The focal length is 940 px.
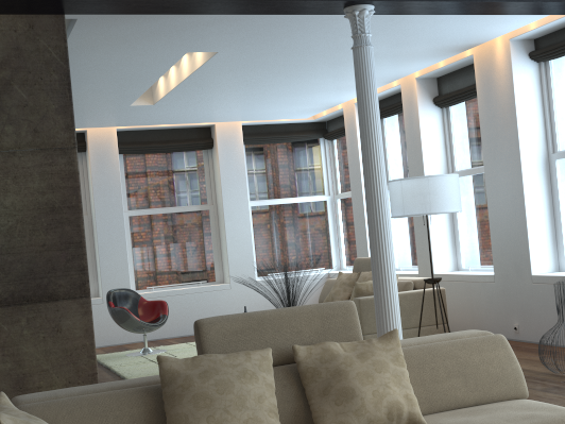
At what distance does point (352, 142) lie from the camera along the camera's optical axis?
512 inches

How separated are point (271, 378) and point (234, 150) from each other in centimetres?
988

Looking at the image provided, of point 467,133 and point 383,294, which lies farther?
point 467,133

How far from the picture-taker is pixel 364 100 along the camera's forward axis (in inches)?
268

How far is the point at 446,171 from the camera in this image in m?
11.2

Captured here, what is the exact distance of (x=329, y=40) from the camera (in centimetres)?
850

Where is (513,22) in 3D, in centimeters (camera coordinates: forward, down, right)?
(837, -170, 207)

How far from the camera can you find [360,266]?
36.6 ft

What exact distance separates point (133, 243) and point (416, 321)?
17.5ft

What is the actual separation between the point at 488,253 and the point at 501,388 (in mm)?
6127

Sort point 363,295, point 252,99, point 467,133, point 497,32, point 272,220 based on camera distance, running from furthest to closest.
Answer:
1. point 272,220
2. point 252,99
3. point 467,133
4. point 363,295
5. point 497,32

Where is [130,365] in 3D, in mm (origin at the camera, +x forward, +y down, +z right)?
(10590, 1705, -1691)

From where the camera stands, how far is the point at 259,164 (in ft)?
47.1

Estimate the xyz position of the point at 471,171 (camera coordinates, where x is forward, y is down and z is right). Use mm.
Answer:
(10672, -462, 2157)

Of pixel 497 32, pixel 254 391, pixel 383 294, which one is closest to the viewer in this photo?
pixel 254 391

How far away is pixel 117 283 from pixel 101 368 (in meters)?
2.62

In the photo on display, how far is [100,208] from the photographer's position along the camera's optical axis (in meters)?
13.2

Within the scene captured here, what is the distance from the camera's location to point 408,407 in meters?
4.12

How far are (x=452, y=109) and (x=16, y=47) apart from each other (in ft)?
19.8

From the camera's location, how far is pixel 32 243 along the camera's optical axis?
20.7 ft

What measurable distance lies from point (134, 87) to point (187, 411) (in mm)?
6642

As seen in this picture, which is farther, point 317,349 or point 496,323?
point 496,323

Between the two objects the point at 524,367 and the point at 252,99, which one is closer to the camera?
the point at 524,367
